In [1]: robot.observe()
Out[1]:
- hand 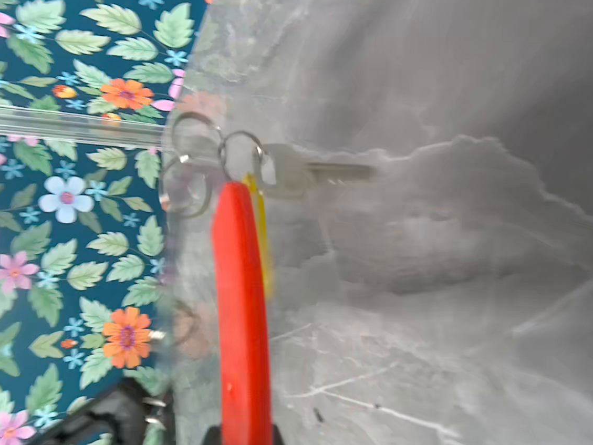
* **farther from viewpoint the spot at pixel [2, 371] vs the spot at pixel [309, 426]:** spot at pixel [2, 371]
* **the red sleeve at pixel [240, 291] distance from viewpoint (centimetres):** 7
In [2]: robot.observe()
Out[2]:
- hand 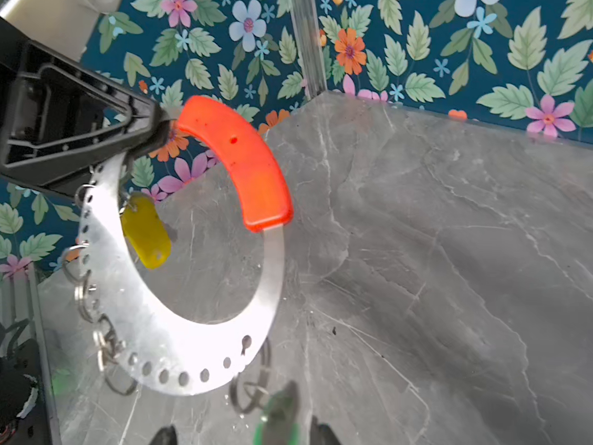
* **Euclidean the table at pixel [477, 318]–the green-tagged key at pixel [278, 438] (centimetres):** 22
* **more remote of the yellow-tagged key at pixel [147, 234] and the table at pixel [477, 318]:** table
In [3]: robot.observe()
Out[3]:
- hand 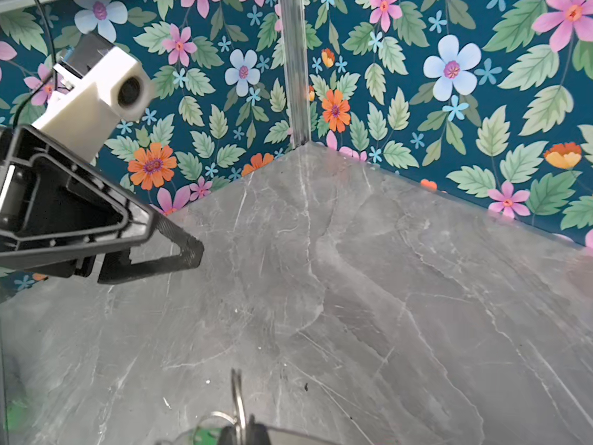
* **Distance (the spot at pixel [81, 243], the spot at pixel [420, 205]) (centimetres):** 57
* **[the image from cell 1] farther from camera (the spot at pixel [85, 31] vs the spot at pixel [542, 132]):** spot at pixel [85, 31]
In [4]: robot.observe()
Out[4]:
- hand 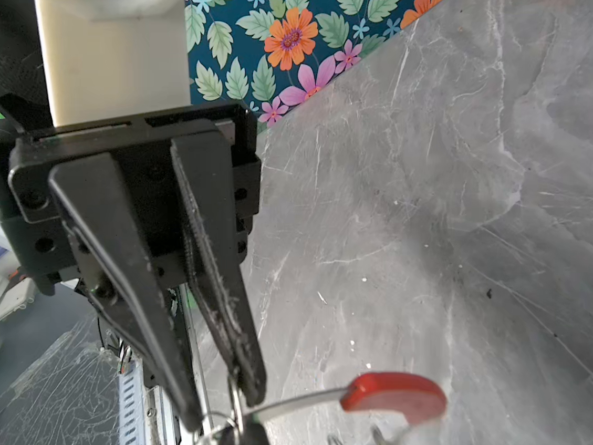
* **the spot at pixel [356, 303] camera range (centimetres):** 40
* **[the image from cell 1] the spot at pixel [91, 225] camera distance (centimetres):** 63
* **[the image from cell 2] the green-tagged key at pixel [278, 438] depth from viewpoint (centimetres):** 32
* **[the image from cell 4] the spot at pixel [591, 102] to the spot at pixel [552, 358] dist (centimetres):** 28
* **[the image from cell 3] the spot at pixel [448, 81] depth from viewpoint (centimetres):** 61
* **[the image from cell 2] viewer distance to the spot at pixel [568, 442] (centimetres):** 29
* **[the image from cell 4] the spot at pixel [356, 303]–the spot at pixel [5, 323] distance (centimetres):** 71
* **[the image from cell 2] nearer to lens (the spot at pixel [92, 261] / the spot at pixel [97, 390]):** spot at pixel [92, 261]
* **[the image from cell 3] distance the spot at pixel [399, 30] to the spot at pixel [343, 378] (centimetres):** 53
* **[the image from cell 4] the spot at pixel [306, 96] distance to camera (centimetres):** 76
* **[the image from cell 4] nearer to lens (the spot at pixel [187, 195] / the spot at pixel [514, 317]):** spot at pixel [187, 195]
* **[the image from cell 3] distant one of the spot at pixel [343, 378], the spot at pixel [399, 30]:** spot at pixel [399, 30]
